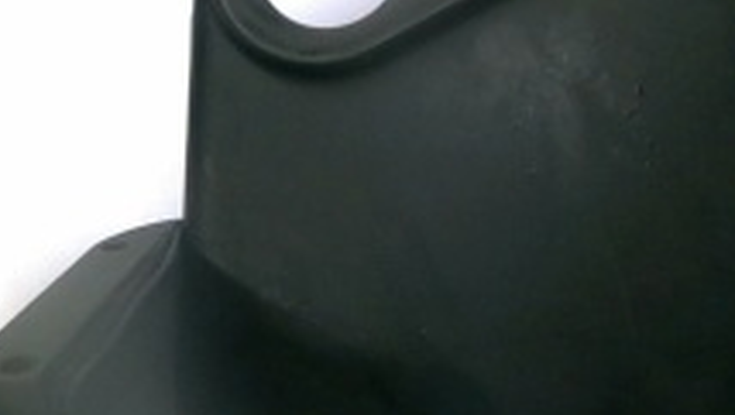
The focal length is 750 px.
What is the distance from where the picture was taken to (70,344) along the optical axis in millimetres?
67

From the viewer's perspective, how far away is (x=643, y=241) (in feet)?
0.256

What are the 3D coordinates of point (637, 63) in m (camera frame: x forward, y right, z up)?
(0.078, 0.029, 0.015)

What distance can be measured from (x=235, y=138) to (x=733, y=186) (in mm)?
54

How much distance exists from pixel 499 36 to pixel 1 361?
5.6 centimetres

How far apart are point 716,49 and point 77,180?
0.131 m

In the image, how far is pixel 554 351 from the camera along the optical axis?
0.260 feet

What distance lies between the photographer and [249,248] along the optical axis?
0.081 meters

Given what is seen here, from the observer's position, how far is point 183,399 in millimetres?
84

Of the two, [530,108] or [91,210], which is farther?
[91,210]

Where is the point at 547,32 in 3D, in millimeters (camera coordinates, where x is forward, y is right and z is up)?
(79, 19, 19)

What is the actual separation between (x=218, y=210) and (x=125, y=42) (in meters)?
0.110

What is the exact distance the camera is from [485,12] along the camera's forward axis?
79 mm

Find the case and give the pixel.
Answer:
[492, 149]

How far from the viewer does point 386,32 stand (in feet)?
0.258

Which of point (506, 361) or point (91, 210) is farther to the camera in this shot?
point (91, 210)

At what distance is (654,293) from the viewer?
0.257 feet
